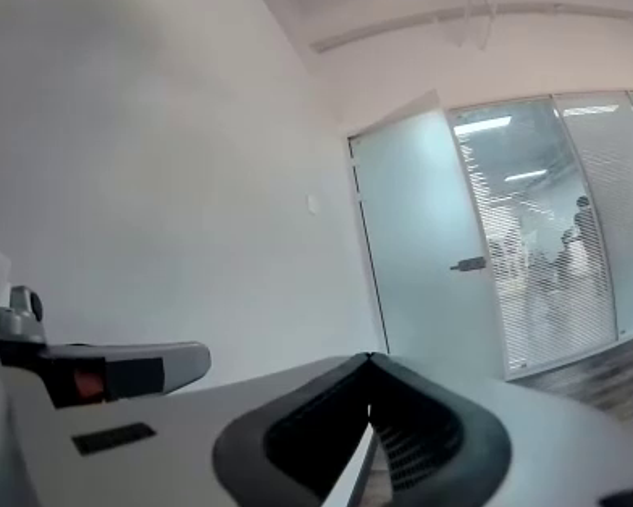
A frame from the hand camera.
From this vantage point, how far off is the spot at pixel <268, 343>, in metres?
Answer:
Approximately 0.705 metres.
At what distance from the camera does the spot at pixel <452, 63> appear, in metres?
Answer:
Approximately 1.662 metres.
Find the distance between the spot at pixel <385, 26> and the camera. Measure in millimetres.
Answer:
Approximately 1870 millimetres.
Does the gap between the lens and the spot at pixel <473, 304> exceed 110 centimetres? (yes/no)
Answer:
Yes.
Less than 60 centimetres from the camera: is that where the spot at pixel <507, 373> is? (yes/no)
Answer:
No.
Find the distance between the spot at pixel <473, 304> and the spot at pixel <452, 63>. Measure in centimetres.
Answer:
Approximately 220.2 centimetres.
